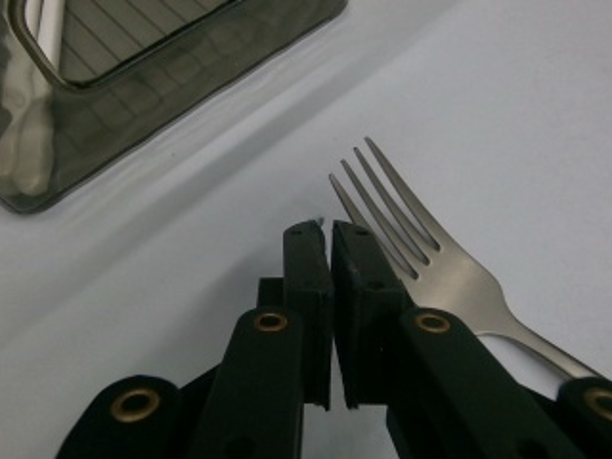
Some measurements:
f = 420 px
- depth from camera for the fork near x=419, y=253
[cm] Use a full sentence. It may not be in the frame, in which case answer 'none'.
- The fork near x=419, y=253 has a depth from the camera of 11.4 cm.
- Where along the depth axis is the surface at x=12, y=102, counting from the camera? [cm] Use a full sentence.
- The surface at x=12, y=102 sits 9.7 cm from the camera.
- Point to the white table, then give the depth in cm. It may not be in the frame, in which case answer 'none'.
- x=553, y=115, 15.0 cm
